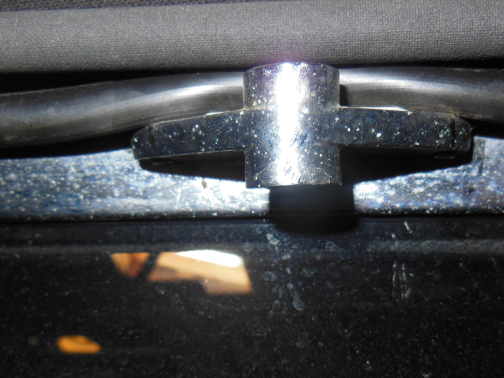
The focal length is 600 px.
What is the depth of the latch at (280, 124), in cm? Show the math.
Opposite edges: (133, 137), (470, 137)
True size ≈ 6.8 cm
Size in the image = 470 - 133 = 337 px
Depth = focal length * true size / size in the image = 600 * 6.8 / 337 = 12.1 cm
